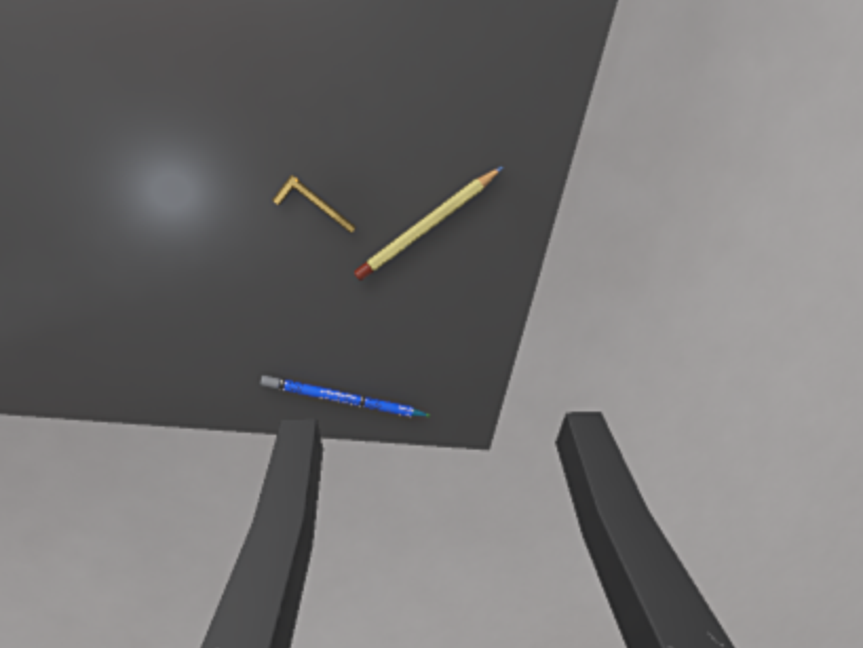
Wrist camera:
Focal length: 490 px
**Question:** Work out how far left or right the pen at pixel x=338, y=395 is from the claw.
**Answer:** Approximately 0.059 m left.

**Question:** Does the extended centerline of the gripper come within 0.04 m of the hex key?
**Answer:** No

**Question:** In a straight line, how far is the pencil at pixel x=425, y=224 from the fingertips?
**Answer:** The pencil at pixel x=425, y=224 is 0.258 m away.

**Question:** How far forward until the jaws are level with the hex key?
**Answer:** The hex key is 0.242 m ahead.

**Question:** In gripper-forward terms, how far away is the pen at pixel x=338, y=395 from the tips?
**Answer:** Roughly 0.182 m.

